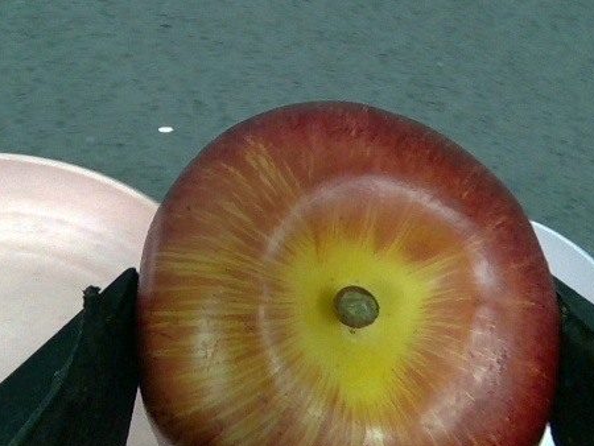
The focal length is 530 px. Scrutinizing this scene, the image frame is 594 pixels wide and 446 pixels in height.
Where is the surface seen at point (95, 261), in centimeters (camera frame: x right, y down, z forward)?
(-7.8, 1.5, 20.4)

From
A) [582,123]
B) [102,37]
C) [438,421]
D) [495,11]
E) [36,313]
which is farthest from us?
[495,11]

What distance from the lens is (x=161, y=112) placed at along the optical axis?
0.255 meters

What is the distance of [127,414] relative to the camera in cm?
8.8

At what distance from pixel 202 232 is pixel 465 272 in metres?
0.040

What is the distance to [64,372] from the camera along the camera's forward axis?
71 millimetres

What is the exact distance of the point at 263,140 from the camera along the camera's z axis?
0.086 meters

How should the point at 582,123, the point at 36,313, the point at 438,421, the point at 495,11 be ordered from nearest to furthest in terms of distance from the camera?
1. the point at 438,421
2. the point at 36,313
3. the point at 582,123
4. the point at 495,11

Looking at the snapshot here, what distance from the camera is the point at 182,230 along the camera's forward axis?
0.271ft

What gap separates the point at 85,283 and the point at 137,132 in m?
0.080

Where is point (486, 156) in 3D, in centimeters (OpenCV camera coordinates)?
(10.4, -3.7, 28.9)

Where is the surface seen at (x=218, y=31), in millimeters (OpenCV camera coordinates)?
(-44, -107, 288)

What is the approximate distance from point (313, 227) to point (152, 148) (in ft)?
0.597

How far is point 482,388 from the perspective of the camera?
7.7cm

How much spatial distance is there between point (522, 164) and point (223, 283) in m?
0.256

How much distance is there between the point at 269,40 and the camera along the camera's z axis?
0.293 meters

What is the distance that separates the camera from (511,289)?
81 mm

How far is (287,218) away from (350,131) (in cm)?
1.9

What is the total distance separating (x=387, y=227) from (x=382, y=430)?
29 millimetres

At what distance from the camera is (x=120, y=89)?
25.6cm

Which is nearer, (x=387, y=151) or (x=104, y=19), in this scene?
(x=387, y=151)

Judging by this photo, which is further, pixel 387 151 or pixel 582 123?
pixel 582 123

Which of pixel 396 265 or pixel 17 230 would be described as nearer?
pixel 396 265
